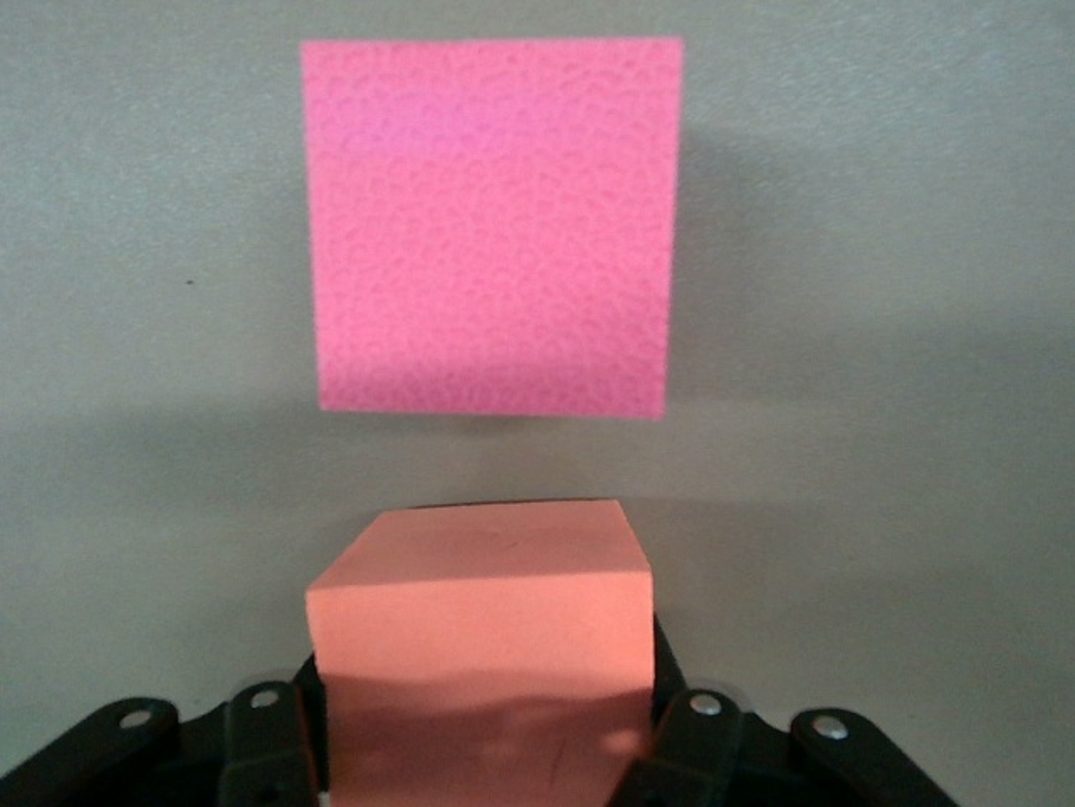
<question>To pick up the pink block at pixel (494, 177), how wide is it across (m)? Return JSON.</question>
<answer>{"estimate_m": 0.057}</answer>
<question>Give me the depth of the orange block at pixel (482, 631). In m, please. Return JSON.</question>
<answer>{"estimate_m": 0.117}</answer>
<question>Looking at this photo, what's the depth of the pink block at pixel (494, 177) (m)? Return JSON.</question>
<answer>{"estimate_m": 0.101}</answer>
